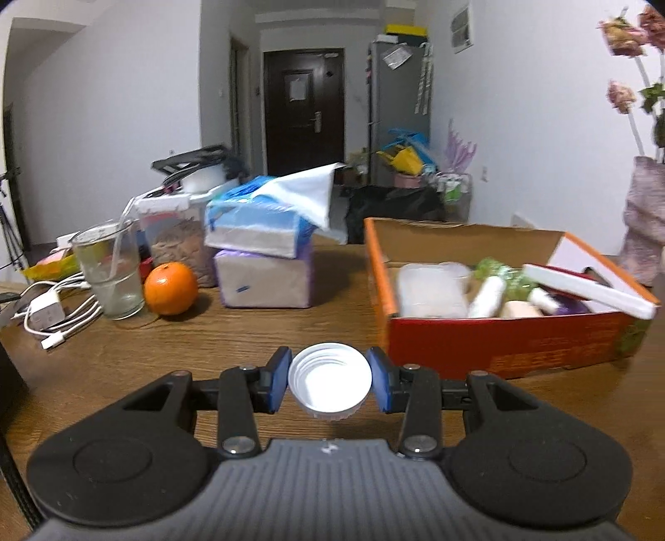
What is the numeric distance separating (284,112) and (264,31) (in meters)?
1.350

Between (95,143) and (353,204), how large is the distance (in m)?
2.559

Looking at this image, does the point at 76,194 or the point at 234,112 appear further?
the point at 234,112

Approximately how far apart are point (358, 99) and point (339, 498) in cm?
465.0

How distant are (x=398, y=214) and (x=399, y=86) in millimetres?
1745

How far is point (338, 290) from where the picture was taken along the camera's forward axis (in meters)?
0.372

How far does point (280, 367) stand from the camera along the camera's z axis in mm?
120

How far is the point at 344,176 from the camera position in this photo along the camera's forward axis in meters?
4.265

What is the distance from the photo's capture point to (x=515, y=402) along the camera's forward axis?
0.254ft

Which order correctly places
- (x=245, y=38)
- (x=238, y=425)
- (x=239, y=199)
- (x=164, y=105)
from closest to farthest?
(x=238, y=425) < (x=239, y=199) < (x=164, y=105) < (x=245, y=38)

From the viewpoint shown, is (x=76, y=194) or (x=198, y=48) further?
(x=76, y=194)

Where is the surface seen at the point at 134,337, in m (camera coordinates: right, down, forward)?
(-0.211, 0.064, 0.282)

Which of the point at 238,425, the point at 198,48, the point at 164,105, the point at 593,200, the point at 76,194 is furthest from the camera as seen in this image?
the point at 76,194

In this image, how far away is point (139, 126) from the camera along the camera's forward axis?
204.8cm

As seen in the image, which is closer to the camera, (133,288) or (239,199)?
(239,199)

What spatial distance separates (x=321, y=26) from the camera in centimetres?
332.8

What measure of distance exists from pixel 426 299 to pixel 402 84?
2.785m

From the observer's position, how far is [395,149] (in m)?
2.464

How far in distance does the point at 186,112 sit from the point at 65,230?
6.337 ft

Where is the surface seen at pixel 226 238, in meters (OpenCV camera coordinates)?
(-0.107, -0.040, 0.304)

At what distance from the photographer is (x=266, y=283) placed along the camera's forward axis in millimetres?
320

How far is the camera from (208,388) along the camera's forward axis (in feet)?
0.318

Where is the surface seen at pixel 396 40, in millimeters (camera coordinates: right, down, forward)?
(589, -2139, 2171)
